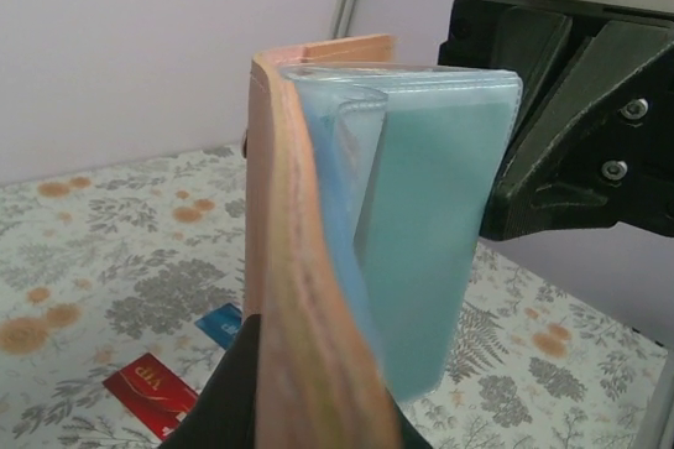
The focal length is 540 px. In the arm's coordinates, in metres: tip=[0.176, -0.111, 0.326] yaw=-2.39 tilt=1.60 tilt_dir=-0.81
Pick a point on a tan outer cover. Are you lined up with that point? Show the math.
Tan outer cover: at (322, 400)
Where the gripper would land if lowered vertically: (296, 344)
Offset right in the image: about -0.001 m
Offset up in the image: about -0.025 m
Image right, in the arm's axes = (cos(yaw), sin(yaw)) = (cos(-2.39), sin(-2.39)) = (-0.731, -0.683)
Image up, in the arm's axes = (-sin(yaw), cos(yaw)) = (0.683, -0.731)
Move = offset right * image right + offset up * image up = -0.001 * (-0.731, -0.683) + (-0.025) * (0.683, -0.731) = (-0.016, 0.019) m
Goal = tip + move = (0.176, -0.111) + (-0.016, 0.019) = (0.160, -0.092) m
Distance to move = sqrt((-0.016)^2 + 0.019^2) = 0.025 m
Lined up (within 0.02 m)? 0.025 >= 0.02, so no
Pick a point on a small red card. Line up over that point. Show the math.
Small red card: at (147, 387)
Where the gripper would land if lowered vertically: (296, 344)
Offset right in the image: about -0.064 m
Offset up in the image: about 0.272 m (as if seen from straight overhead; perspective puts the point's pixel below the landing spot)
Image right, in the arm's axes = (cos(yaw), sin(yaw)) = (cos(-2.39), sin(-2.39)) = (-0.731, -0.683)
Image up, in the arm's axes = (-sin(yaw), cos(yaw)) = (0.683, -0.731)
Move = offset right * image right + offset up * image up = -0.064 * (-0.731, -0.683) + 0.272 * (0.683, -0.731) = (0.233, -0.155) m
Goal = tip + move = (0.176, -0.111) + (0.233, -0.155) = (0.409, -0.266) m
Distance to move = sqrt(0.233^2 + (-0.155)^2) = 0.280 m
Already lined up (within 0.02 m)? 0.280 >= 0.02, so no
